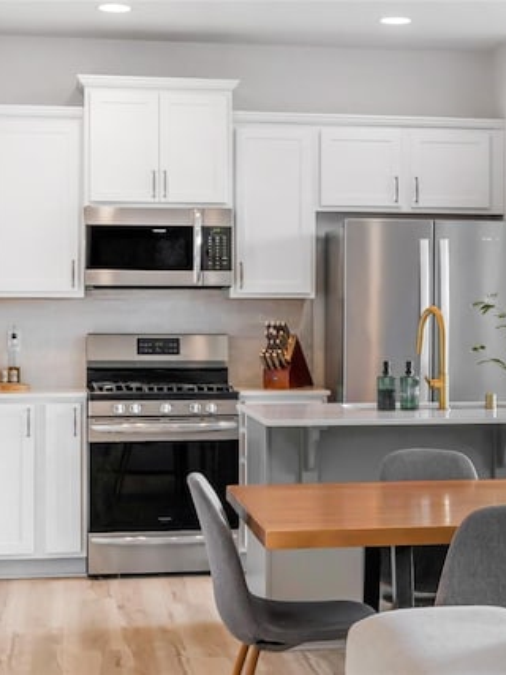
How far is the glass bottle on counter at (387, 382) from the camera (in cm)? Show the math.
Endpoints: (386, 360), (386, 410)
Actual size ≈ 19.5 cm
Size in pixels = 410 - 360 = 50 px
Focal length ≈ 1350 px
Distance = focal length · actual size / size in pixels = 1350 · 19.5 / 50 = 526.5 cm
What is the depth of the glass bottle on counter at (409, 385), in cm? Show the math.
Endpoints: (409, 360), (409, 410)
Actual size ≈ 19.4 cm
Size in pixels = 410 - 360 = 50 px
Distance = focal length · actual size / size in pixels = 1350 · 19.4 / 50 = 523.8 cm
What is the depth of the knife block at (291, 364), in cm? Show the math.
Endpoints: (291, 334), (291, 389)
Actual size ≈ 27.6 cm
Size in pixels = 389 - 334 = 55 px
Distance = focal length · actual size / size in pixels = 1350 · 27.6 / 55 = 677.5 cm
